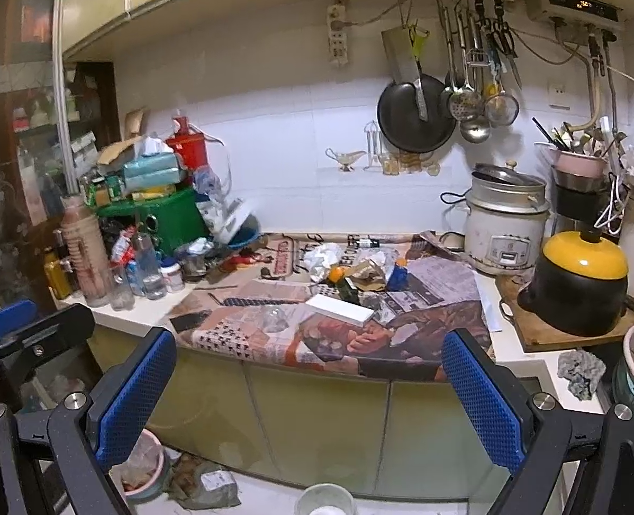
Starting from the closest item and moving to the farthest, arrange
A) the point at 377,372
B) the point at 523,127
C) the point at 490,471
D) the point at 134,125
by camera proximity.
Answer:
1. the point at 377,372
2. the point at 490,471
3. the point at 523,127
4. the point at 134,125

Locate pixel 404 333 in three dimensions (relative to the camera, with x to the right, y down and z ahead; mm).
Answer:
(179, 157, 641)

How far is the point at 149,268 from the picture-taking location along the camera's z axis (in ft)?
2.72

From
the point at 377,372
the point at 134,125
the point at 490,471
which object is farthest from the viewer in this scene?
the point at 134,125

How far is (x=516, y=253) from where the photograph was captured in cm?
72.7

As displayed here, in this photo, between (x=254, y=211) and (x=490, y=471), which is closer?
(x=490, y=471)

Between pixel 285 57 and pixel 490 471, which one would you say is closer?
pixel 490 471

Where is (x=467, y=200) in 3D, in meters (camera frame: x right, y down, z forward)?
(0.413, -0.152, 0.813)

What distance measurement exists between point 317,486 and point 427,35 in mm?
1379

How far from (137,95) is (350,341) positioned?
121.8cm

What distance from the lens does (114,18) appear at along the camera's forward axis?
650mm

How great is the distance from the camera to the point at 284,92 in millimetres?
947

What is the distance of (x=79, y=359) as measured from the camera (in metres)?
1.01

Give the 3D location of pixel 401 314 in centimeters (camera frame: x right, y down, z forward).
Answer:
(18.9, 12.8, 70.6)

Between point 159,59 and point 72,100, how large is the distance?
1.335 ft

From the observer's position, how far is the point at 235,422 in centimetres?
83.6

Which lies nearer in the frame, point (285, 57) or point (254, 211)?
point (285, 57)

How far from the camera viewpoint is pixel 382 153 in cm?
96.4

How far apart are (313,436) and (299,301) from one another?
368mm

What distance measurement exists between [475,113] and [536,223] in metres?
0.35

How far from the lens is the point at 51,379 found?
35.22 inches

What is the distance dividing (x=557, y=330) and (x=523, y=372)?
0.393 ft

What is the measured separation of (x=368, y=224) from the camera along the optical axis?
3.516 ft
